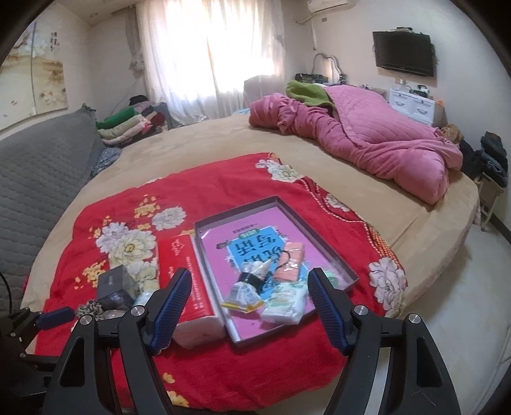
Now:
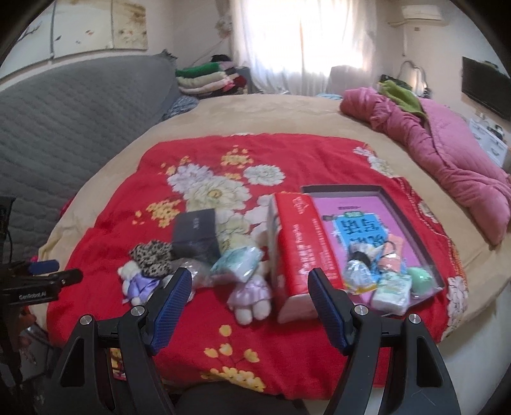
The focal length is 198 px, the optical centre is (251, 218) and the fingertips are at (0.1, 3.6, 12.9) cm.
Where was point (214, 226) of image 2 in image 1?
[122, 279]
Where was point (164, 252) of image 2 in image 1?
[98, 309]
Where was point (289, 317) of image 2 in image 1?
[188, 343]
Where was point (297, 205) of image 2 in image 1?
[175, 247]
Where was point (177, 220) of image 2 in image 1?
[100, 280]
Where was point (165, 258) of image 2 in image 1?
[99, 313]
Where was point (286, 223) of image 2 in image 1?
[164, 267]
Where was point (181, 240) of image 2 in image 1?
[104, 296]
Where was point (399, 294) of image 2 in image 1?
[288, 305]
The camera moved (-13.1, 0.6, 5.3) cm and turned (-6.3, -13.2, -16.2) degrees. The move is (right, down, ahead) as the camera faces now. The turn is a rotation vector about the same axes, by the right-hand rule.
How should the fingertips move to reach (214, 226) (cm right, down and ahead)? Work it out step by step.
Match in image 1: (122, 279)
Lens distortion: too large to triangulate
Estimated depth: about 31.1 cm
Right of the camera = (x - centre x) * depth / focal length = (214 - 251) * 31.1 / 198 = -5.8 cm
Down from the camera = (y - centre y) * depth / focal length = (226 - 218) * 31.1 / 198 = 1.3 cm
From the fingertips = (right, down, depth) - fingertips = (-5.8, 1.3, 31.1) - (0.1, 3.6, 12.9) = (-5.9, -2.3, 18.2) cm
Between the fingers? no
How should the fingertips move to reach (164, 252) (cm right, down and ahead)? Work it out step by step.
Match in image 1: (98, 309)
Lens distortion: too large to triangulate
Estimated depth: about 31.9 cm
Right of the camera: about -15.3 cm
Down from the camera: about 6.1 cm
From the fingertips = (right, down, depth) - fingertips = (-15.3, 6.1, 31.9) - (0.1, 3.6, 12.9) = (-15.4, 2.5, 19.0) cm
Between the fingers? no
